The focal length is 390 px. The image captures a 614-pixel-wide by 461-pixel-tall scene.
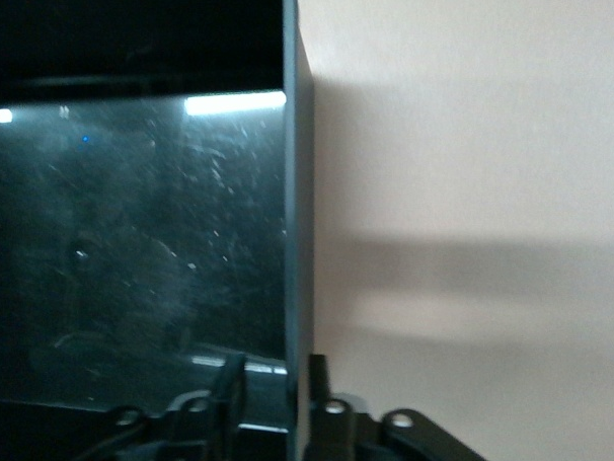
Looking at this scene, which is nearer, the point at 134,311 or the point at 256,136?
the point at 256,136

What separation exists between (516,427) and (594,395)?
46 mm

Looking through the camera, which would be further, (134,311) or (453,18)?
(134,311)

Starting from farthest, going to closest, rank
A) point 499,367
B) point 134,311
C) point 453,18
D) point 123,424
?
point 134,311, point 499,367, point 453,18, point 123,424

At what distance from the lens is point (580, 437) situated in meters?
0.23

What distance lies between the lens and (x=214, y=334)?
251mm

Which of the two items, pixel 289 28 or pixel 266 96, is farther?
pixel 266 96

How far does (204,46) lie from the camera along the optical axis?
0.642 ft

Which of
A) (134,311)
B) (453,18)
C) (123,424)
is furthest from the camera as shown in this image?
(134,311)

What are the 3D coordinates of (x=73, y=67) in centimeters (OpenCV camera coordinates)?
(-14.0, -9.8, 23.3)

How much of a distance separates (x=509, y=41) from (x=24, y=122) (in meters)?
0.29

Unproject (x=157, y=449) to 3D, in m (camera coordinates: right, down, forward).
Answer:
(-0.039, 0.057, 0.101)

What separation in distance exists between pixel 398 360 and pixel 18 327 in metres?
0.26

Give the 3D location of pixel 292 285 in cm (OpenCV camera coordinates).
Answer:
(-0.5, 1.8, 12.8)

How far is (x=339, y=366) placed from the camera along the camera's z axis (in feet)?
0.80

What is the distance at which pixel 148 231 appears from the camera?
0.25 metres

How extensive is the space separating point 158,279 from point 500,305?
0.686 feet

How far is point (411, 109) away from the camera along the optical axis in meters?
0.21

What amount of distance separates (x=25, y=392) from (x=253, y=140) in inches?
9.76

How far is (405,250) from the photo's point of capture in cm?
22.6

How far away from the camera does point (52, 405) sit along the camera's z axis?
10.86 inches

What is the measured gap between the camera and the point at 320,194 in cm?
22.8
